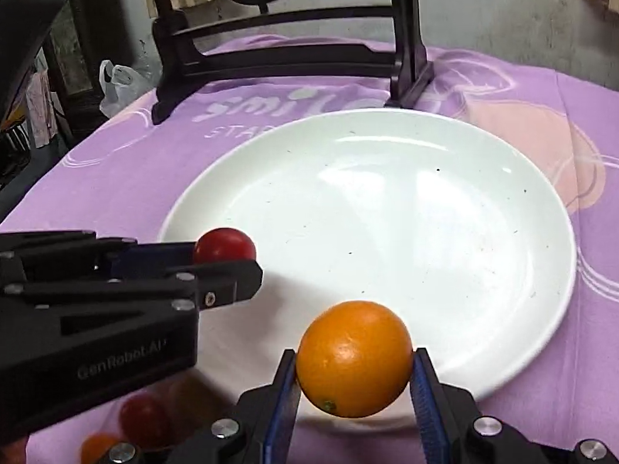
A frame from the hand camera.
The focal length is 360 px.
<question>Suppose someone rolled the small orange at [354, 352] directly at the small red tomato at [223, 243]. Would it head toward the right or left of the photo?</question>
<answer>left</answer>
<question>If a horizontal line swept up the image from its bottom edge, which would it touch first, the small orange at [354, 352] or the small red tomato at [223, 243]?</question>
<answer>the small orange</answer>
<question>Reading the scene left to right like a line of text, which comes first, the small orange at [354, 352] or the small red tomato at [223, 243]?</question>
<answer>the small red tomato</answer>
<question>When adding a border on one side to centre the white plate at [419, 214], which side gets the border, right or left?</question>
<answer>right</answer>
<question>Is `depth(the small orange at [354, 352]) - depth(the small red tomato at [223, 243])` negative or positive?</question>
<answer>negative</answer>
